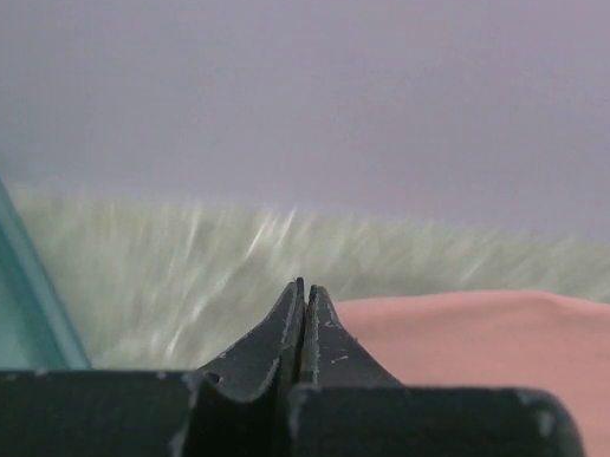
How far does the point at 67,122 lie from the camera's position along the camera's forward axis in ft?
1.297

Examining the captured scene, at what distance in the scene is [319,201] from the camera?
0.532m

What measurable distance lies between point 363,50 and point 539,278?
415 mm

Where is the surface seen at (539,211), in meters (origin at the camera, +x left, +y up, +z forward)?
(-0.312, 0.022, 0.598)

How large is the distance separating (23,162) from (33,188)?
26 mm

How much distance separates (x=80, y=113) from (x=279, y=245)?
0.222 meters

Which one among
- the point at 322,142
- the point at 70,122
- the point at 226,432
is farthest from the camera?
the point at 322,142

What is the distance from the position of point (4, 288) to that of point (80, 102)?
170 mm

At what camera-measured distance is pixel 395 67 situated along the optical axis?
1.213 ft

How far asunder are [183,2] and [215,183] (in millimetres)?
206

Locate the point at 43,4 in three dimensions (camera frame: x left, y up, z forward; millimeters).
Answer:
(167, 143, 305)

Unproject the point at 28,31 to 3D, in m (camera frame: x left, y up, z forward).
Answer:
(0.185, 0.132, 0.320)

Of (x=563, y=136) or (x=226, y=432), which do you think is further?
(x=563, y=136)

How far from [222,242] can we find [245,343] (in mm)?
392

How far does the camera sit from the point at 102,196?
1.530 ft

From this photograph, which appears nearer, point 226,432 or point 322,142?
point 226,432

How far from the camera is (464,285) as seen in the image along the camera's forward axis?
1.813ft

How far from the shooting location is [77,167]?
450 mm

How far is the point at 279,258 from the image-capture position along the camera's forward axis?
0.493 metres

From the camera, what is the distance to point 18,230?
34.1 cm

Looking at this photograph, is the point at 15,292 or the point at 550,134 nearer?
the point at 15,292

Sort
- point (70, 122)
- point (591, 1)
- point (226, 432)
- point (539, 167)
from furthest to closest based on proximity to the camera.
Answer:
1. point (539, 167)
2. point (70, 122)
3. point (591, 1)
4. point (226, 432)

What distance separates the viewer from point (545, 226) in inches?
24.93
